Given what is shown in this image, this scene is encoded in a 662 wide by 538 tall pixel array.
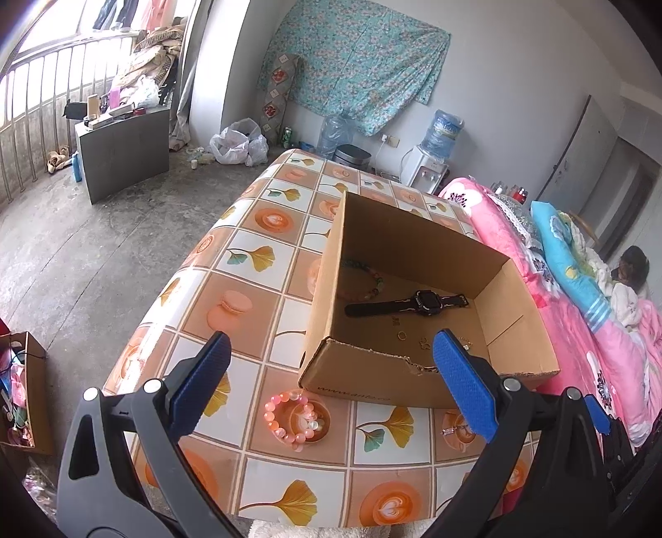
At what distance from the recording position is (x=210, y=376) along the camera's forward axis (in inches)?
3.24

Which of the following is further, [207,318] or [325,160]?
[325,160]

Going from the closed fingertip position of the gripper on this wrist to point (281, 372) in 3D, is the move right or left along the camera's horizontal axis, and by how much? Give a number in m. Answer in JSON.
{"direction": "left", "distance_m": 0.052}

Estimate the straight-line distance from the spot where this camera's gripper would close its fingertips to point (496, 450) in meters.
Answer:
0.100

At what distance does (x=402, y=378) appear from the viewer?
0.186 m

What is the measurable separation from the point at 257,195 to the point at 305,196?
0.098 metres

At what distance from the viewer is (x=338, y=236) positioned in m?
0.245

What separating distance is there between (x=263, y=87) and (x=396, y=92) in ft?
3.424

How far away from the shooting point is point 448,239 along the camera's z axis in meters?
0.347

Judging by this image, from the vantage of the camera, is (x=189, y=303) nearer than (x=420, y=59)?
Yes

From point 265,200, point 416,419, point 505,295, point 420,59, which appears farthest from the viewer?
point 420,59

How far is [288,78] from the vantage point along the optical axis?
4.884ft

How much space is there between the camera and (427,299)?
1.183 feet

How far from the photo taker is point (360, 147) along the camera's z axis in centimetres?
198.1

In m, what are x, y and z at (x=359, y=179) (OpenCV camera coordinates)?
(0.070, -0.220, 0.639)

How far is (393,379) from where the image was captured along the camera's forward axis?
0.613 ft

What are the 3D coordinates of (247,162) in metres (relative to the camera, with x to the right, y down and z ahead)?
(-0.553, -0.653, 1.492)

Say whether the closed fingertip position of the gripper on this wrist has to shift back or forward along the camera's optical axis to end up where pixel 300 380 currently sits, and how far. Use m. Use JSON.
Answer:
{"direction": "forward", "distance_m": 0.086}

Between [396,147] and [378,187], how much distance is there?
1585mm

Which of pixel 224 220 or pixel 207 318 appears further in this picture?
pixel 224 220

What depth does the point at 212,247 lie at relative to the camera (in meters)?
0.328

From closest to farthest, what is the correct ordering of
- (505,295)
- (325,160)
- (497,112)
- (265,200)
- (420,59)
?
(505,295), (265,200), (325,160), (420,59), (497,112)

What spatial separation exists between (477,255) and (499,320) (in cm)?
11.3

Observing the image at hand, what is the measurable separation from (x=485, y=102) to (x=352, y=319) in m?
2.260

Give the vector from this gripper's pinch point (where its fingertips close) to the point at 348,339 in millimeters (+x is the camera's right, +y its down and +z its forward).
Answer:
(19, 55, 159)

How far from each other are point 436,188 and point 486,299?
71.51 inches

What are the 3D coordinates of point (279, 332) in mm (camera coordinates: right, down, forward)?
(-60, 77, 272)
